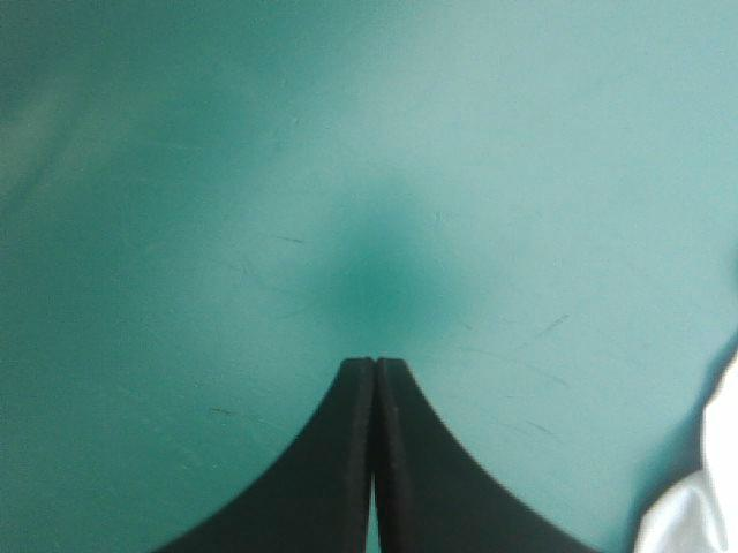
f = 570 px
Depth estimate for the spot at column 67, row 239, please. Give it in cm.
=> Roughly 23 cm.
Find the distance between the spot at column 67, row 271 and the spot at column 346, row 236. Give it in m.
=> Roughly 0.11 m.
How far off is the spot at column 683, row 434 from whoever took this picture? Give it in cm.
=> Roughly 24 cm.
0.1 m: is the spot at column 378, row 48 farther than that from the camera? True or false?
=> True.
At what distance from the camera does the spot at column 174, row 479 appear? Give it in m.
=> Roughly 0.24 m.
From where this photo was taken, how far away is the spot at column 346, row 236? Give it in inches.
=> Roughly 9 in.
